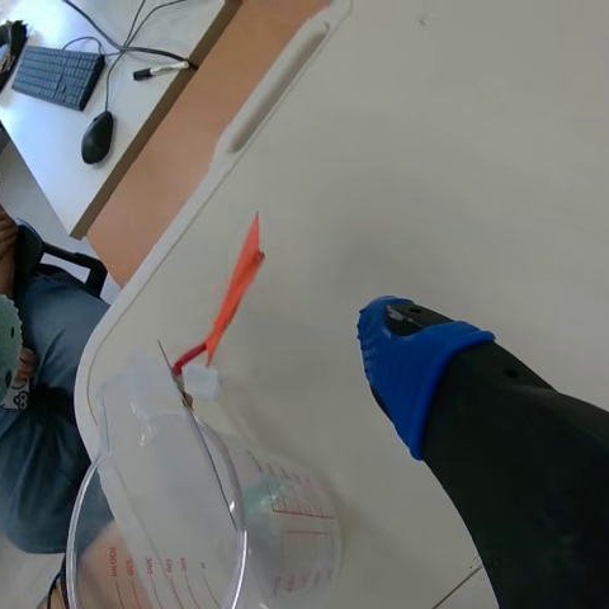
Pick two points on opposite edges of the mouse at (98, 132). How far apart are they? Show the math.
True size ≈ 9.1 cm
Opposite edges: (92, 163), (102, 113)
Size in the image = √((102 − 92)² + (163 − 113)²) = 51 px
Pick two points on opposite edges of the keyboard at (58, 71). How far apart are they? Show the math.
True size ≈ 11.5 cm
Opposite edges: (50, 100), (65, 50)
Size in the image = √((65 − 50)² + (100 − 50)²) = 52 px
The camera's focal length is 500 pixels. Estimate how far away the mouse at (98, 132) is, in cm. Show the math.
Distance = focal length × true size / size in the image = 500 × 9.1 / 51 = 89.2 cm
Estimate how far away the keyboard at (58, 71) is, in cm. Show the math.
Distance = focal length × true size / size in the image = 500 × 11.5 / 52 = 110.6 cm
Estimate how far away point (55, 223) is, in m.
2.321
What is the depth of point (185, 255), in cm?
33.6
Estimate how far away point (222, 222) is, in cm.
32.3
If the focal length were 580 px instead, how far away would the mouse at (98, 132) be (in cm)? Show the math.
Distance = focal length × true size / size in the image = 580 × 9.1 / 51 = 103.5 cm
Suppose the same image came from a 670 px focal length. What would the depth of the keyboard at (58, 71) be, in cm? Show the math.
Distance = focal length × true size / size in the image = 670 × 11.5 / 52 = 148.2 cm
